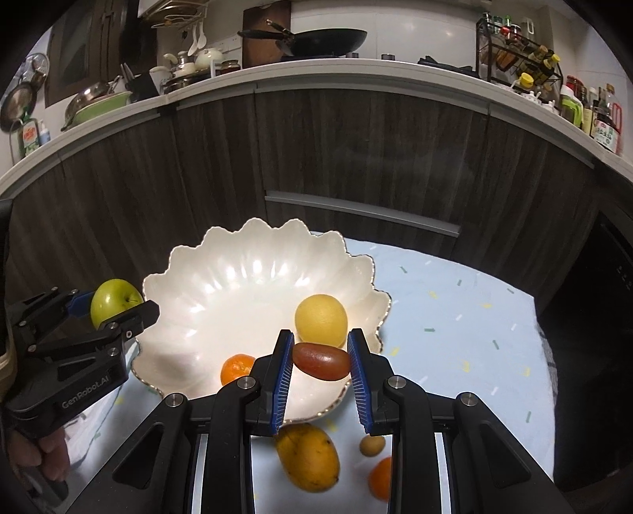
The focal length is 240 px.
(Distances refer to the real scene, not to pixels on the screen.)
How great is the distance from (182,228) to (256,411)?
1007 millimetres

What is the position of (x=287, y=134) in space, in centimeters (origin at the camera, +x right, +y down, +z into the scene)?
(-8.8, -36.9, 57.4)

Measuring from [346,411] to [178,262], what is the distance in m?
0.275

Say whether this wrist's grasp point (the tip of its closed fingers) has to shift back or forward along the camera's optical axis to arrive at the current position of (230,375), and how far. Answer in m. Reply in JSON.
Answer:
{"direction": "forward", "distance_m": 0.068}

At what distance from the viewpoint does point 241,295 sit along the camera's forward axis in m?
0.322

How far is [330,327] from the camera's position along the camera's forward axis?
23.4 cm

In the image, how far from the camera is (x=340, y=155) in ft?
1.874

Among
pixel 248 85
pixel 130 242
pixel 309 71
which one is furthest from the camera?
pixel 130 242

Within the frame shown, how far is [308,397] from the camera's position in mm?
208

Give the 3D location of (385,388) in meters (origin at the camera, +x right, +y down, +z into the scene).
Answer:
(0.021, 0.037, 0.070)

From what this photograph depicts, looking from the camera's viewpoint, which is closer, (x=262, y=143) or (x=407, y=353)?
(x=407, y=353)

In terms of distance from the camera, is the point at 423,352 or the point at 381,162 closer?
the point at 423,352

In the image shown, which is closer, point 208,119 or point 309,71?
point 309,71

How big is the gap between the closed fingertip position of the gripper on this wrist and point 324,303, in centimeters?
11.5

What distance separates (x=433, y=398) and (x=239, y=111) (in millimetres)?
753

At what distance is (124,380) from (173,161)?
2.974 feet

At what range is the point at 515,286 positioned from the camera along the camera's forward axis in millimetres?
594

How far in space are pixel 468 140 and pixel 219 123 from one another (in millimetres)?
691

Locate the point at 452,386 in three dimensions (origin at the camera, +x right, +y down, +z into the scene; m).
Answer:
(0.148, 0.127, 0.223)

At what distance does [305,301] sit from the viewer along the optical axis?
0.253 meters

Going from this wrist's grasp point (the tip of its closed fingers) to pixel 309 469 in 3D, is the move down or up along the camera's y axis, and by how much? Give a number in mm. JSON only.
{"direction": "down", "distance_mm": 119}

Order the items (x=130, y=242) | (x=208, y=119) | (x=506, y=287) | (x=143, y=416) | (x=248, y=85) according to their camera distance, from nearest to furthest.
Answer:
(x=143, y=416), (x=506, y=287), (x=248, y=85), (x=208, y=119), (x=130, y=242)

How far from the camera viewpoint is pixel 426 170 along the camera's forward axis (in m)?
0.515

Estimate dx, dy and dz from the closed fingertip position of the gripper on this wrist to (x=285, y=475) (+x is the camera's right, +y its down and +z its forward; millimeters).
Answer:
(-33, 147, 33)

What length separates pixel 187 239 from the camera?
3.029ft

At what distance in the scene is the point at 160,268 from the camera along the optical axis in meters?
0.811

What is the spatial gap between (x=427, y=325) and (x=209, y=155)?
797 mm
